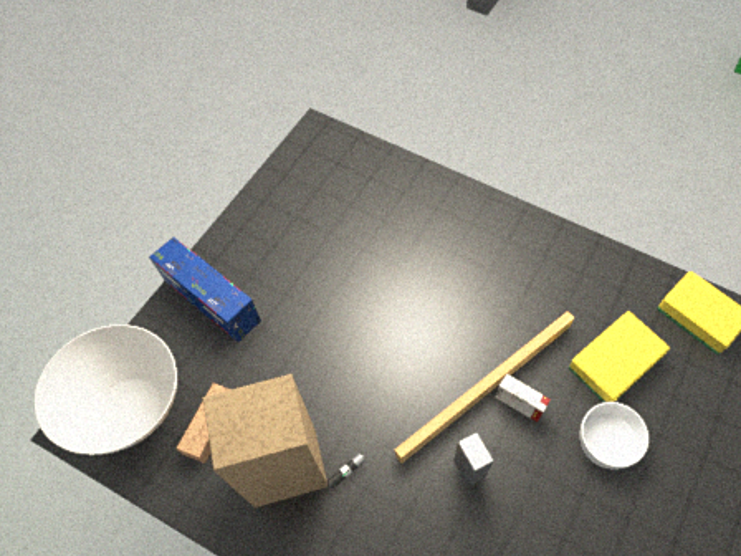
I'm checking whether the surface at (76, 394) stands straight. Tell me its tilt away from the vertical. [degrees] about 35°
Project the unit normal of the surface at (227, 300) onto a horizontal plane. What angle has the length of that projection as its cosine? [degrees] about 90°
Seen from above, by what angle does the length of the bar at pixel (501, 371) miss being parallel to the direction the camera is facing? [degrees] about 57°
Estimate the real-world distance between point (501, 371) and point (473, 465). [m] about 0.13 m
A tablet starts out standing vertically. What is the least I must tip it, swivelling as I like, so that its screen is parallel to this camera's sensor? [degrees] about 59°
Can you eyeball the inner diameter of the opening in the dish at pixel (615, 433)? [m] about 0.07 m
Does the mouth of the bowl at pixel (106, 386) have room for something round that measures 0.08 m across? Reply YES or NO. YES
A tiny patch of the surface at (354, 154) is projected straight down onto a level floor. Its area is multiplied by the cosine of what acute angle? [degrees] about 0°
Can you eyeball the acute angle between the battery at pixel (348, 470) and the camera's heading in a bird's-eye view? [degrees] about 55°
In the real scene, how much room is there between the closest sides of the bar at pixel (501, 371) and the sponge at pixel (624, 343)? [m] about 0.03 m
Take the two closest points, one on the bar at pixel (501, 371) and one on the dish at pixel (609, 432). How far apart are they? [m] about 0.09 m
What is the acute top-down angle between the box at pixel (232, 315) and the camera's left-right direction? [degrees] about 42°
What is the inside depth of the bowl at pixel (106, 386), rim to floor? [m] about 0.06 m
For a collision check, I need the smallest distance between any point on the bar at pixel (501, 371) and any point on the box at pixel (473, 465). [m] about 0.03 m
